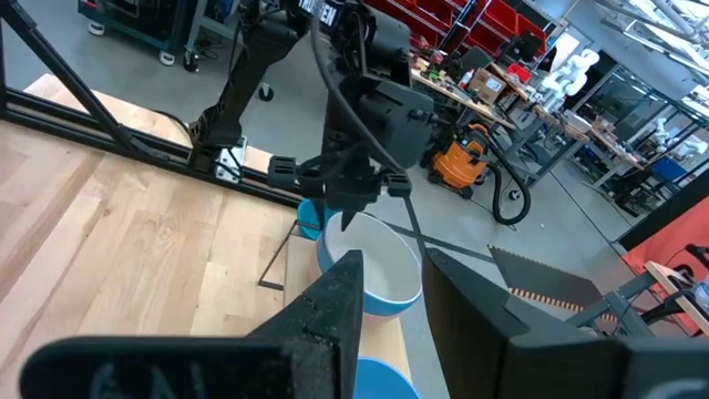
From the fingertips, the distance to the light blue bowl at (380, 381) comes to three hundred fifty-one millimetres.
